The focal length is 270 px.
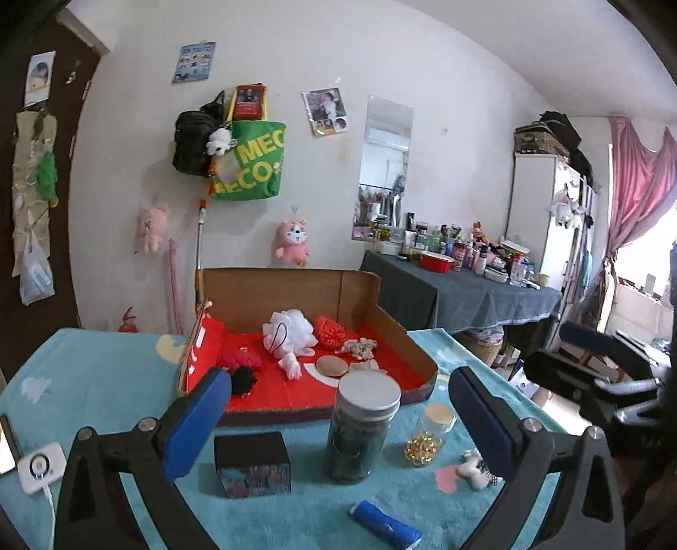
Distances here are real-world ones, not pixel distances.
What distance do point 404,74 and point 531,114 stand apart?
1439mm

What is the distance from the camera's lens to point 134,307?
1.191 m

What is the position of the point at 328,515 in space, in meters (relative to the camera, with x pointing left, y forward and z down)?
(0.010, 0.180, 0.237)

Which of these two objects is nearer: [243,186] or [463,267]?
[243,186]

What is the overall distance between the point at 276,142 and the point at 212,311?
89.4cm

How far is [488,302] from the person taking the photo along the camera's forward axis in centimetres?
101.5

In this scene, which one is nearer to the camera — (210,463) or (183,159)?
(210,463)

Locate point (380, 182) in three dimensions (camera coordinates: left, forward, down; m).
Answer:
(-0.242, 1.452, -0.534)

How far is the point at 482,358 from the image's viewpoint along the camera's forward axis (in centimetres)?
134.5

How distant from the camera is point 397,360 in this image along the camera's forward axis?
458 mm

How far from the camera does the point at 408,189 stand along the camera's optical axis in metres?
1.514

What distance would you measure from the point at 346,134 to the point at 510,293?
1182mm

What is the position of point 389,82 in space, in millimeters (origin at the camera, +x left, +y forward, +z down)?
(-309, 1282, -1184)

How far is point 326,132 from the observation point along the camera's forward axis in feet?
4.206

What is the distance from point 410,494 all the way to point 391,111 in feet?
5.521

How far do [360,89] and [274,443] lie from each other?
1.630m

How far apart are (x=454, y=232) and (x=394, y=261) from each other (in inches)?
20.91

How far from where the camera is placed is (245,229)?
1306mm

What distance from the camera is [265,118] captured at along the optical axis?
105.5cm

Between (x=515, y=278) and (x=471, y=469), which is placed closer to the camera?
(x=471, y=469)

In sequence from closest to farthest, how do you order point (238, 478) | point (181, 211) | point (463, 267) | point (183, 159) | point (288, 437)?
point (238, 478) → point (288, 437) → point (183, 159) → point (181, 211) → point (463, 267)

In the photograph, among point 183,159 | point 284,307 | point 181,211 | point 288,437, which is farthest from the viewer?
point 181,211

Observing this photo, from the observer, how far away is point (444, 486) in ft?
0.708
